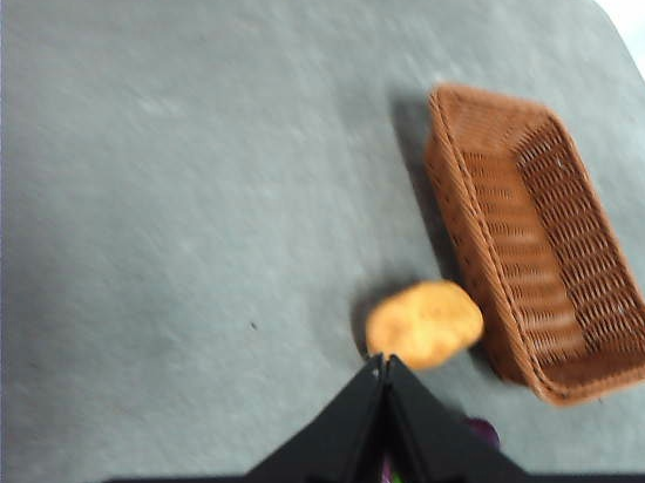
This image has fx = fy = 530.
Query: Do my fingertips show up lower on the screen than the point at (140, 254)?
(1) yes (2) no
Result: (1) yes
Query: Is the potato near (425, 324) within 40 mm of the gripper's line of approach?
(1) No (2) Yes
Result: (1) No
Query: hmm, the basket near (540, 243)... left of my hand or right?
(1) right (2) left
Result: (1) right
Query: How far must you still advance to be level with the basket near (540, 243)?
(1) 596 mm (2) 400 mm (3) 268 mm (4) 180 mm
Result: (2) 400 mm
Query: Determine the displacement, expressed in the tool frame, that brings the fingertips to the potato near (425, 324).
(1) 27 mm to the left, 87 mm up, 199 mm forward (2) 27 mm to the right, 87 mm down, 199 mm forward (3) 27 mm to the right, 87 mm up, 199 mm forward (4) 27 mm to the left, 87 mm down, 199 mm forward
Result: (2) 27 mm to the right, 87 mm down, 199 mm forward
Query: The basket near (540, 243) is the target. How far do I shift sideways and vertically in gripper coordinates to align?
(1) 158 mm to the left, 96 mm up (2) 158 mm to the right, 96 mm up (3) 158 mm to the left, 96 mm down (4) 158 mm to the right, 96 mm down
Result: (4) 158 mm to the right, 96 mm down
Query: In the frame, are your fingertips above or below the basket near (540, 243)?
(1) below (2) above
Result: (1) below
